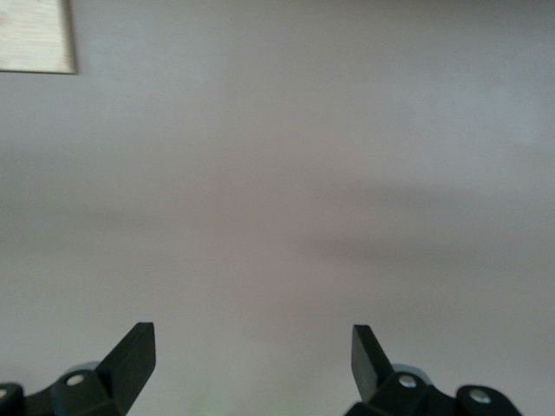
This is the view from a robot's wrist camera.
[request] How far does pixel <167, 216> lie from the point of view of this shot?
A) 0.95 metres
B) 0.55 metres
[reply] B) 0.55 metres
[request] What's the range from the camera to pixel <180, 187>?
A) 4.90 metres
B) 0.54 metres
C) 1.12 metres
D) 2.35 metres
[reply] B) 0.54 metres
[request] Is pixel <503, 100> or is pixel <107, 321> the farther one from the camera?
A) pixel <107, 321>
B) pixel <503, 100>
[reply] A) pixel <107, 321>
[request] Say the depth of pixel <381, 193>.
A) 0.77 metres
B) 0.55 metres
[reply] B) 0.55 metres
